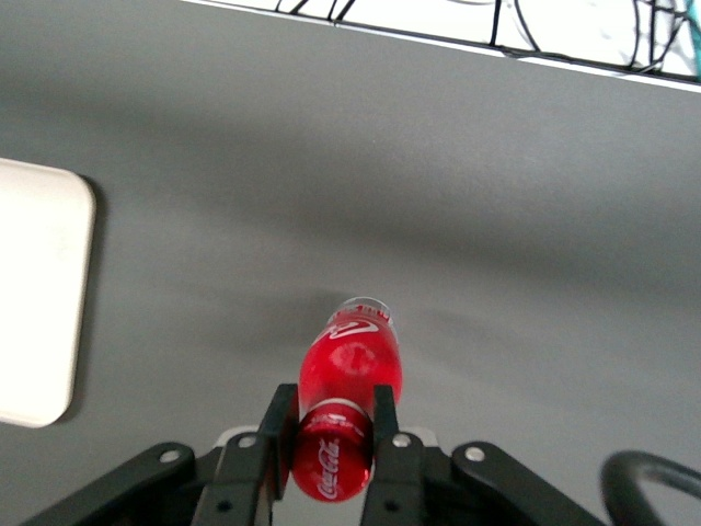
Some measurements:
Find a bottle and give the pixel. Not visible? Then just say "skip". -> (x=347, y=377)
